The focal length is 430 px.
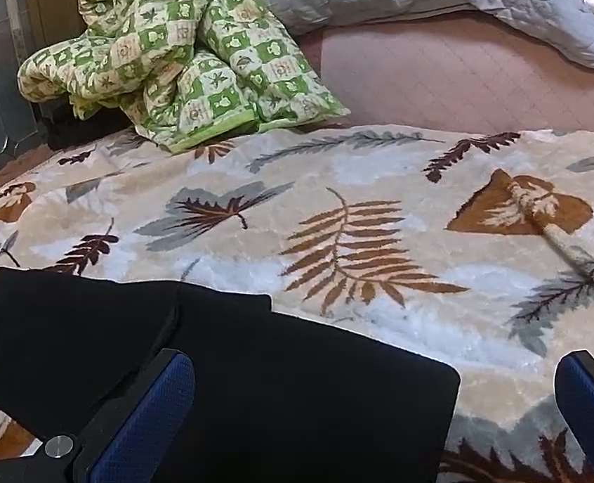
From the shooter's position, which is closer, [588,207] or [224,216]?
[588,207]

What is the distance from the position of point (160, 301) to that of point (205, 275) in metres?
0.051

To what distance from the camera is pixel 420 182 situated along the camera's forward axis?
43.1 centimetres

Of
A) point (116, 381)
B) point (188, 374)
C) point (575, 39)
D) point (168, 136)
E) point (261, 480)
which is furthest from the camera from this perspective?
point (168, 136)

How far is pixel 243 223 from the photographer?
0.394 meters

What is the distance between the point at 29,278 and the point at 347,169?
0.356m

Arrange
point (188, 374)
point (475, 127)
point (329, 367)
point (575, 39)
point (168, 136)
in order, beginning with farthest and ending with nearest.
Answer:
point (168, 136), point (475, 127), point (575, 39), point (329, 367), point (188, 374)

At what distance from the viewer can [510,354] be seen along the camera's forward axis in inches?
9.26

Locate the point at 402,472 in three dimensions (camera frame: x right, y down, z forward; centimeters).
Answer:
(4.5, 10.8, 17.6)

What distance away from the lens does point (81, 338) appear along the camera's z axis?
281 millimetres

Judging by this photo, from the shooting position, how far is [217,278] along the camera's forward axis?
337 mm

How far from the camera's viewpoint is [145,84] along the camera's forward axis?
65.9 cm

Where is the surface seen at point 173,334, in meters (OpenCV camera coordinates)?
(-0.077, 0.056, 0.255)

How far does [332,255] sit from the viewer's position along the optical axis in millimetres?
359

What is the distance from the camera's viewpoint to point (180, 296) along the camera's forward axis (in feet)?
0.895

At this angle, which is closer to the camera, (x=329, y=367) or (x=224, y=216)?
(x=329, y=367)

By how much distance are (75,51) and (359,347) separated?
746mm

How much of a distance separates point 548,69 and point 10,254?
2.318 feet

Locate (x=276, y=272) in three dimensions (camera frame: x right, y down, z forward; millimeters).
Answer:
(-16, 25, 351)

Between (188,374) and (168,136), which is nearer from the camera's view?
(188,374)

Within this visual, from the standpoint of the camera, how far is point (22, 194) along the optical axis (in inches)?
21.94

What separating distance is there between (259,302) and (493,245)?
19.2 centimetres

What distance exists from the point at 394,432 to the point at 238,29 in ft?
2.016
